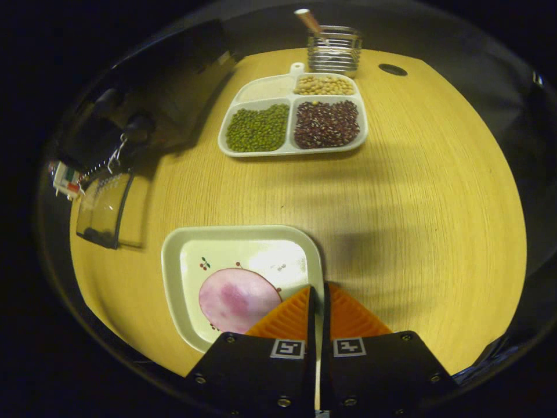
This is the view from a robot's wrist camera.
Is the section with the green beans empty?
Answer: No, it's full of beans.
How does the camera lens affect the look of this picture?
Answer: It gives a wide, fisheye-like view with curved edges and dark borders.
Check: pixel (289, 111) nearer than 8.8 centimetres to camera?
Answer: nope
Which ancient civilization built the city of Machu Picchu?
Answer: Machu Picchu was built by the Inca civilization in the 15th century.
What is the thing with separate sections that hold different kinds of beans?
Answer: A white divided tray
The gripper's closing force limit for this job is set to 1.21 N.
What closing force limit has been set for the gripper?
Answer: The gripper's closing force limit is 1.21 N.
